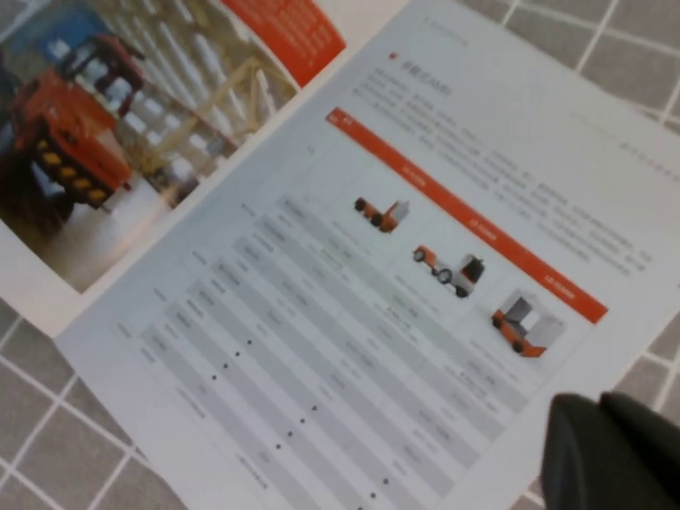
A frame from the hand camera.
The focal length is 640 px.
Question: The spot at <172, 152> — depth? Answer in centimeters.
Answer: 36.7 centimeters

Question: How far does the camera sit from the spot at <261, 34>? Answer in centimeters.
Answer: 38.2 centimeters

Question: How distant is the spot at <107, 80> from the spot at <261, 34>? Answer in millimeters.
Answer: 96 millimeters

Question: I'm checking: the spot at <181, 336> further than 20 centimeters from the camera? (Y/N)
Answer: Y

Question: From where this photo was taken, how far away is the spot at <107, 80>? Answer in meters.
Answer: 0.388 meters

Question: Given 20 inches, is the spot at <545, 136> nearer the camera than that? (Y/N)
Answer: Y

